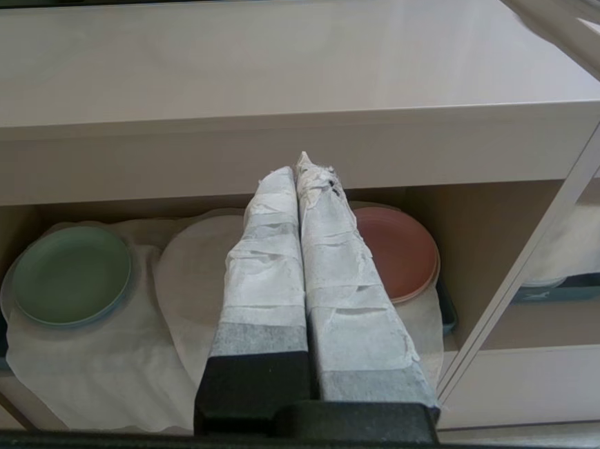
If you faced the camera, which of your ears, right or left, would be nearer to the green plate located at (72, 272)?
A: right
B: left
A: right
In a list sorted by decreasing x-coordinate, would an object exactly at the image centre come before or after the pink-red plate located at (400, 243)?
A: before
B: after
B: after
